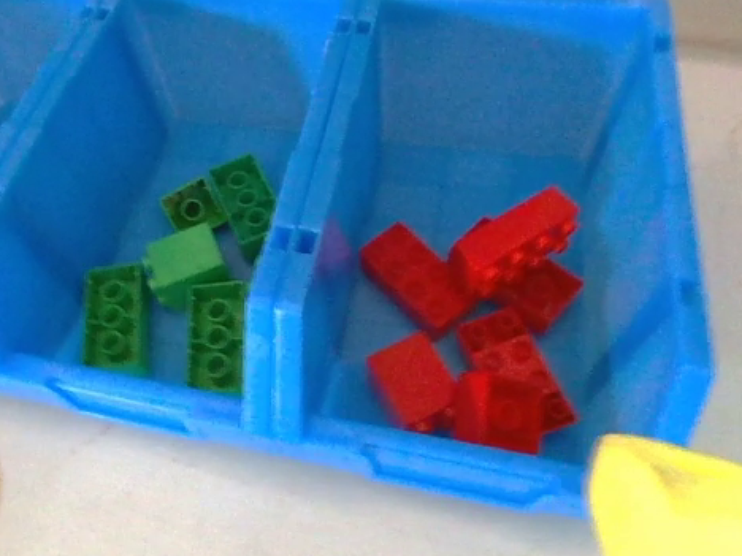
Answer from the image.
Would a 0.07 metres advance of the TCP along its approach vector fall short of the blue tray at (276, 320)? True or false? true
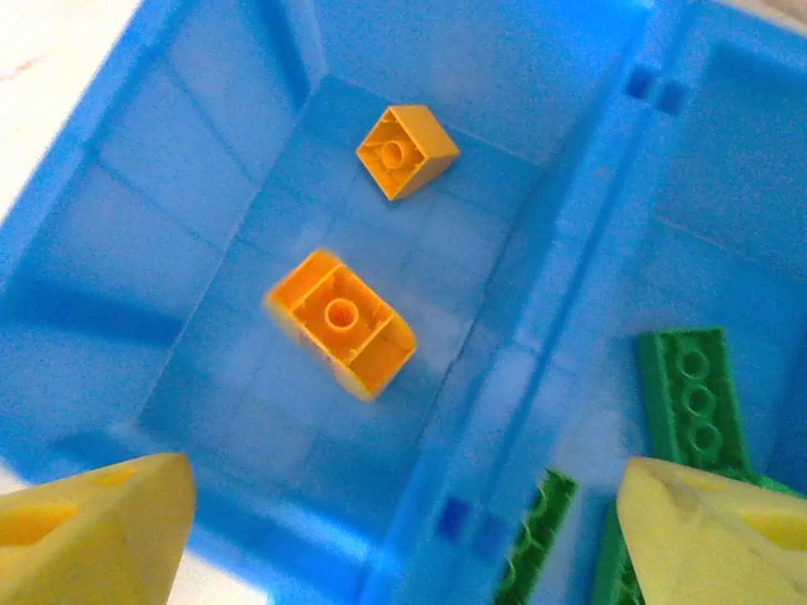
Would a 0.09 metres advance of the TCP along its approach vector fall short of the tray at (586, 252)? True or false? false
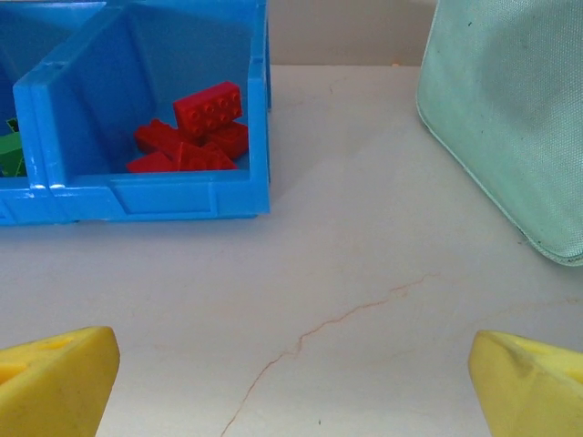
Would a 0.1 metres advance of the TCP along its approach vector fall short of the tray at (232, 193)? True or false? true
